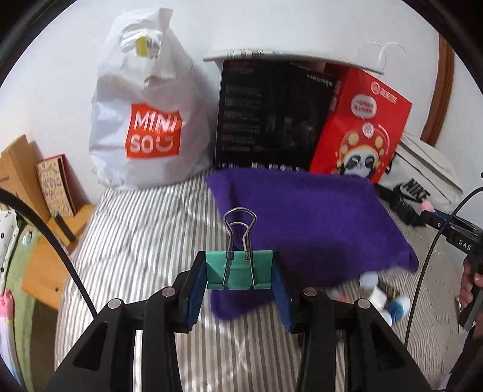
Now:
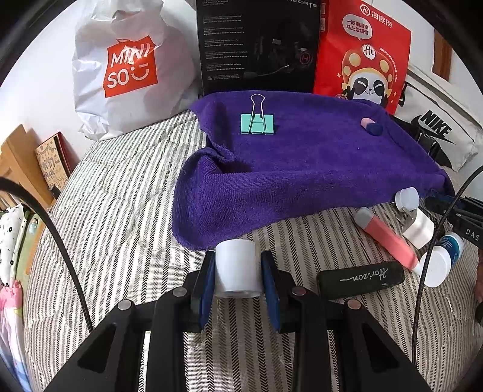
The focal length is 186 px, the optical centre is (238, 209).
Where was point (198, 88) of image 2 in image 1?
[211, 154]
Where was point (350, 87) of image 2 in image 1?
[344, 164]
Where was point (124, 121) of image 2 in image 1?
[142, 182]
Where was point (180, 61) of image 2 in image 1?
[200, 131]
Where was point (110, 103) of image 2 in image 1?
[131, 164]
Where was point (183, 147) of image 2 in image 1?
[201, 226]
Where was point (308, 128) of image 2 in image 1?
[303, 211]
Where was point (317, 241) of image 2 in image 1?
hidden
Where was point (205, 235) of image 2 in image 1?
[230, 312]
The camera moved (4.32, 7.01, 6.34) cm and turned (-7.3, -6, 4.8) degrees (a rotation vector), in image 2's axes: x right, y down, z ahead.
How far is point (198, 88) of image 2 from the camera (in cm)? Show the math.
Match in image 1: (211, 154)
Lens distortion: too large to triangulate
Depth ~ 28.2 cm
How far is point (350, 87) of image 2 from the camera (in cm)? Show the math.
Match in image 1: (344, 164)
Lens distortion: too large to triangulate
Depth ~ 24.8 cm
